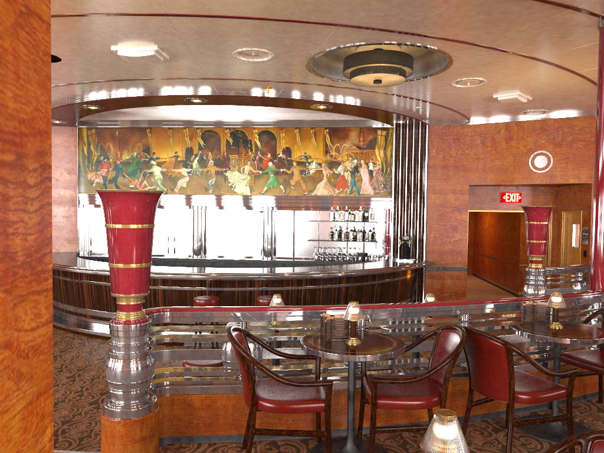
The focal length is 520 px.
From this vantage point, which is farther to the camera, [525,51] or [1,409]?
[525,51]

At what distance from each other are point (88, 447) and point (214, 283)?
341 cm

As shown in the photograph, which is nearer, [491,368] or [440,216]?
[491,368]

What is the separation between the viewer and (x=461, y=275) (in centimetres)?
972

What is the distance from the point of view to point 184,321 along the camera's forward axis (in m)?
3.42

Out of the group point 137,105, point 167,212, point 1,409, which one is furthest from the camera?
point 167,212

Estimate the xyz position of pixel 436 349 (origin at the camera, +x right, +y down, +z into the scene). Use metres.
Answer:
(0.87, 0.75, 3.38)

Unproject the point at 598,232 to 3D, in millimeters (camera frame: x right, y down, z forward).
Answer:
(2590, -14, 4562)

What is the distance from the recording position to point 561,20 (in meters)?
4.56

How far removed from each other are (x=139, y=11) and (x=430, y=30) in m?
2.60

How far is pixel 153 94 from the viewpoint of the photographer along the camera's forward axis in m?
7.51

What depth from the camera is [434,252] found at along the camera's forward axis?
9749mm

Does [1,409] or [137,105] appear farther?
[137,105]

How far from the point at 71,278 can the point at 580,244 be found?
8.43 meters

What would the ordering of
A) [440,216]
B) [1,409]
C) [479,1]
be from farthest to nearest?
[440,216]
[479,1]
[1,409]

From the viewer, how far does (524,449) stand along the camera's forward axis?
11.1 ft

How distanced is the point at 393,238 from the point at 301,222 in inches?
72.4

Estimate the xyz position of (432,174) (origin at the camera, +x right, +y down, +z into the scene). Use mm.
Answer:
(2410, -1102, 9691)

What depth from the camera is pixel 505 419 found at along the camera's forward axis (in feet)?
12.1

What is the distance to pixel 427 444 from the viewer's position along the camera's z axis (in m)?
1.41

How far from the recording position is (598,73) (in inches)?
180

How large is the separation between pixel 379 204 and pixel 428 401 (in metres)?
7.25

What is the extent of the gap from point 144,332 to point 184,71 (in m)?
4.23
